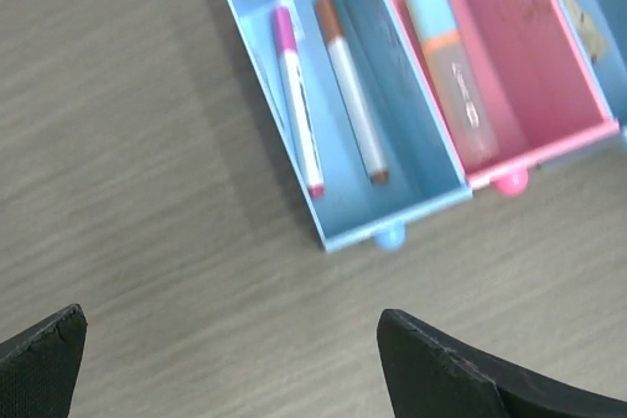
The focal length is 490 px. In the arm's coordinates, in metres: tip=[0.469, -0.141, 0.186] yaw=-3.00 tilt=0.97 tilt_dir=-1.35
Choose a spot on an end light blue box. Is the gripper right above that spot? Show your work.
End light blue box: at (355, 211)
Going straight down, the gripper lands at: (265, 308)
Error right in the image ≈ 0.057 m
Error up in the image ≈ 0.061 m
Image right, in the arm's axes = (cos(yaw), sin(yaw)) = (cos(-3.00), sin(-3.00)) = (-0.990, -0.141)
Image up, in the arm's axes = (-sin(yaw), cos(yaw)) = (0.141, -0.990)
Move = error right * image right + error up * image up = 0.057 * (-0.990, -0.141) + 0.061 * (0.141, -0.990) = (-0.048, -0.068) m
New position = tip + move = (0.469, -0.141) + (-0.048, -0.068) = (0.421, -0.209) m
Length of the move = sqrt((-0.048)^2 + (-0.068)^2) = 0.083 m
Lined up (within 0.02 m)? 0.083 >= 0.02, so no
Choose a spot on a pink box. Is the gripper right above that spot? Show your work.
Pink box: at (548, 111)
Going straight down, the gripper lands at: (265, 308)
Error right in the image ≈ 0.159 m
Error up in the image ≈ 0.110 m
Image right, in the arm's axes = (cos(yaw), sin(yaw)) = (cos(-3.00), sin(-3.00)) = (-0.990, -0.141)
Image up, in the arm's axes = (-sin(yaw), cos(yaw)) = (0.141, -0.990)
Move = error right * image right + error up * image up = 0.159 * (-0.990, -0.141) + 0.110 * (0.141, -0.990) = (-0.142, -0.131) m
New position = tip + move = (0.469, -0.141) + (-0.142, -0.131) = (0.327, -0.272) m
Length of the move = sqrt((-0.142)^2 + (-0.131)^2) = 0.193 m
Lined up (within 0.02 m)? 0.193 >= 0.02, so no
